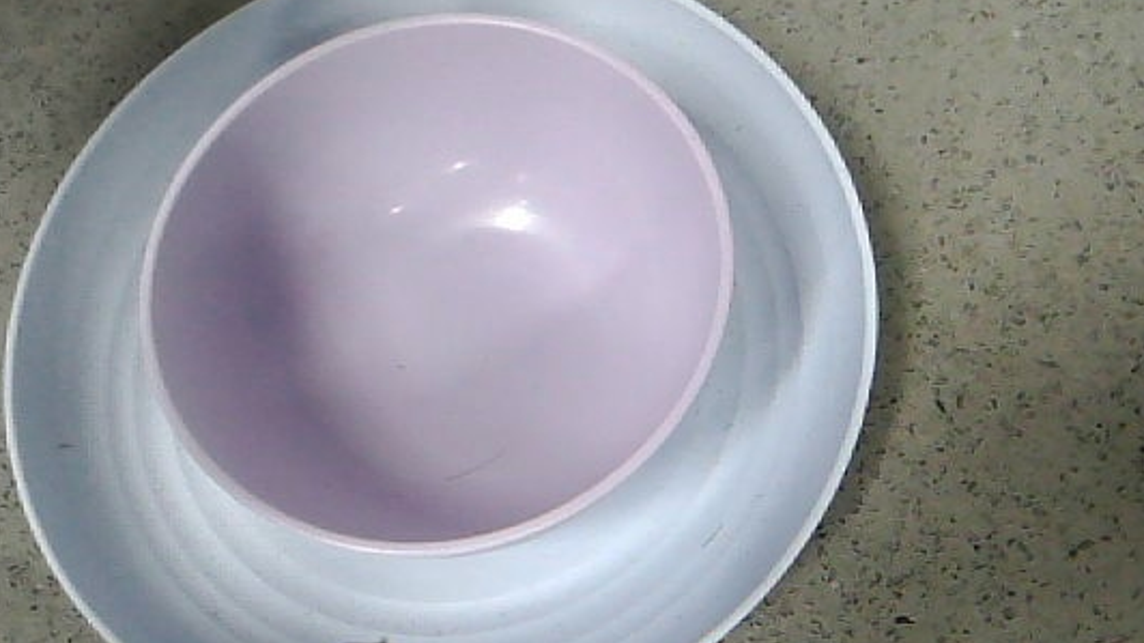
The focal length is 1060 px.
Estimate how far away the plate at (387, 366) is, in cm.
26.1
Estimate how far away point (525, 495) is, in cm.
25.6
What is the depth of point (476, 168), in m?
0.290
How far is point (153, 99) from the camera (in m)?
0.300
